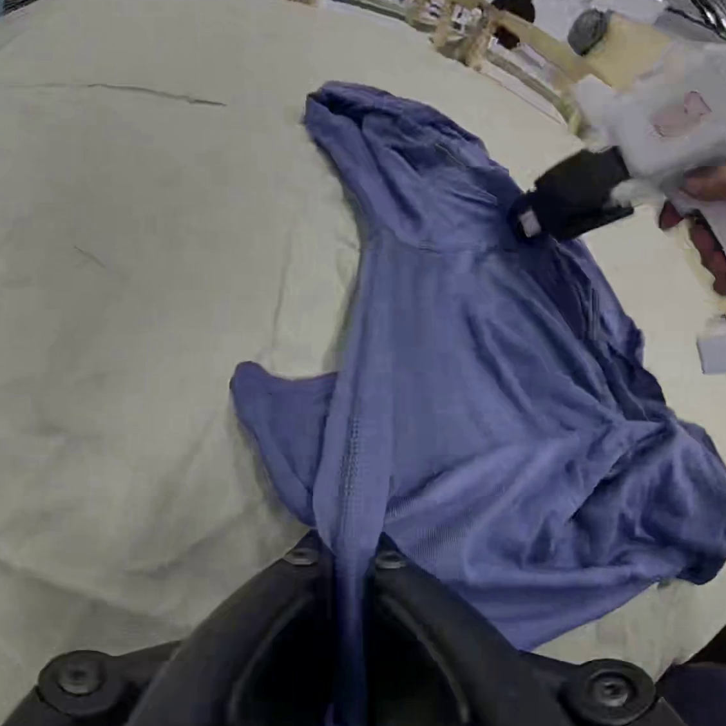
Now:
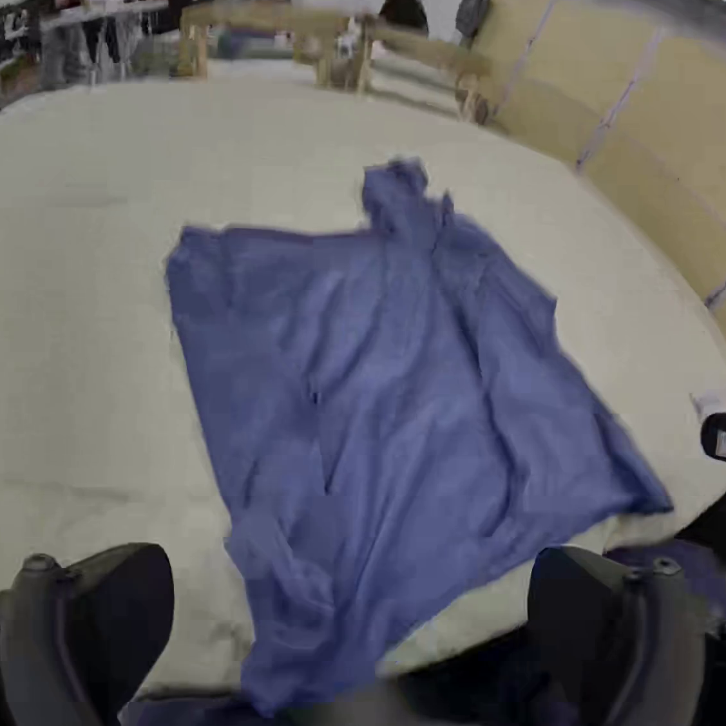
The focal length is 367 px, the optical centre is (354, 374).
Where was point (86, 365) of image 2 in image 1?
[111, 369]
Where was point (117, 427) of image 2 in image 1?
[161, 510]
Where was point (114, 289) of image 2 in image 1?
[180, 235]
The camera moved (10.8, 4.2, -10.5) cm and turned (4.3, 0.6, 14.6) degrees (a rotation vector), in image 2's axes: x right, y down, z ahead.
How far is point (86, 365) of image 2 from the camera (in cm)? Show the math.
Match in image 1: (111, 369)
Lens distortion: too large to triangulate
Depth ≈ 24.0 cm
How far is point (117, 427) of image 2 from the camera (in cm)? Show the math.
Match in image 1: (161, 510)
Lens distortion: too large to triangulate
Depth ≈ 22.4 cm
